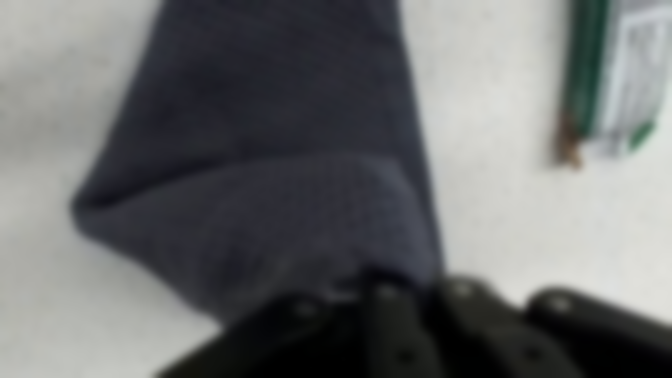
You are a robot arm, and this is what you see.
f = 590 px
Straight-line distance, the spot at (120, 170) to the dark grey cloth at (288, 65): 95 millimetres.
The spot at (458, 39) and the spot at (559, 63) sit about 54 millimetres from each other.
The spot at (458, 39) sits 285 millimetres from the camera.
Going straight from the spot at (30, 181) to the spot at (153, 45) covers 99 millimetres.
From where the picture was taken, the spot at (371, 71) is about 269 millimetres away.
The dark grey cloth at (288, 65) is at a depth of 263 millimetres.
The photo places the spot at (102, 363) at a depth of 352 millimetres.
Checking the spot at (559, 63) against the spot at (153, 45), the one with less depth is the spot at (153, 45).
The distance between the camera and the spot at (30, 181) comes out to 286 millimetres.
